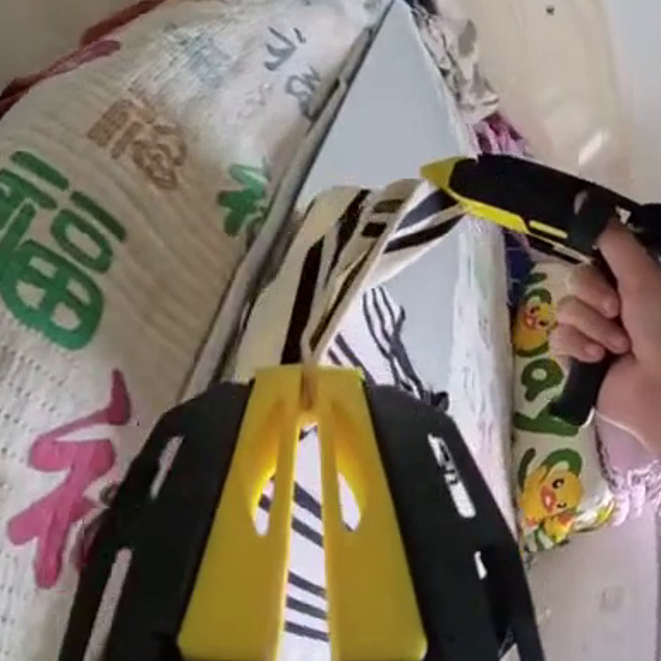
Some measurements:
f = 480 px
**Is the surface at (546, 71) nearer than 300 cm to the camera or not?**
yes

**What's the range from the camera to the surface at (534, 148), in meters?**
1.646 m

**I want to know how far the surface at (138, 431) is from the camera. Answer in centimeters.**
22.3 cm

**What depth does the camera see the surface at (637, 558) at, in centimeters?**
133.2 cm

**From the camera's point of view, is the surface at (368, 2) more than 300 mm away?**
yes

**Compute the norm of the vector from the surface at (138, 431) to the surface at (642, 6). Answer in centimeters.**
188.1 cm

